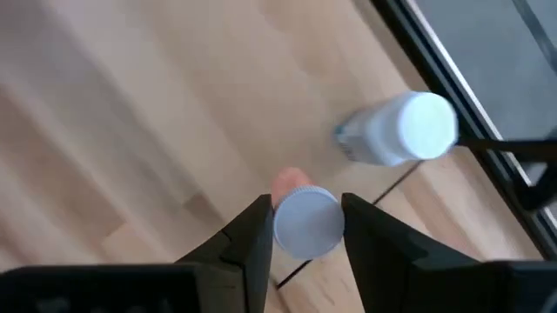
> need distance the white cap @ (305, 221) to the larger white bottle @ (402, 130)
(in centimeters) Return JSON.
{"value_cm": 9.1}
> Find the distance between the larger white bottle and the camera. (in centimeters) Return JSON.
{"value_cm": 15.7}
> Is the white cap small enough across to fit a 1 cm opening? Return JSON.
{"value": false}
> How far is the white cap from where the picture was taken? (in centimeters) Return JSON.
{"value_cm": 9.8}
